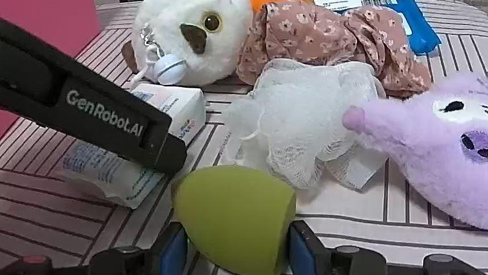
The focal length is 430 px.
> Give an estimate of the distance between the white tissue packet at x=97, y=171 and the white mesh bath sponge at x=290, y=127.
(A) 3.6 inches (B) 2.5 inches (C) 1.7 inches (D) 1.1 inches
A
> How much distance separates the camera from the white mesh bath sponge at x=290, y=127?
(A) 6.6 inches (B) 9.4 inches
A
